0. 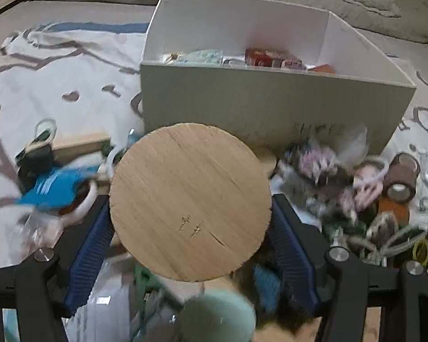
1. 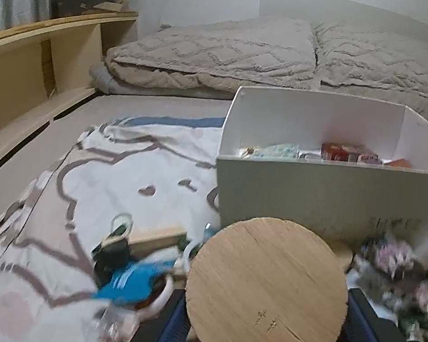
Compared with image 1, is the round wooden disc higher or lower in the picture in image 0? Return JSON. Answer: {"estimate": "higher"}
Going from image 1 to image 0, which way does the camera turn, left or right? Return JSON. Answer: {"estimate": "right"}
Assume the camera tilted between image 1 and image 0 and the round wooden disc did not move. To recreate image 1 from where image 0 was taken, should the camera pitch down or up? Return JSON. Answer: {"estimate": "up"}
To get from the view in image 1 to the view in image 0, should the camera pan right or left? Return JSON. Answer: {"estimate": "right"}
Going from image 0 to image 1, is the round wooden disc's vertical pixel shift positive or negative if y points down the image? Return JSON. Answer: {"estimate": "positive"}
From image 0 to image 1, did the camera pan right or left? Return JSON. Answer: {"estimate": "left"}
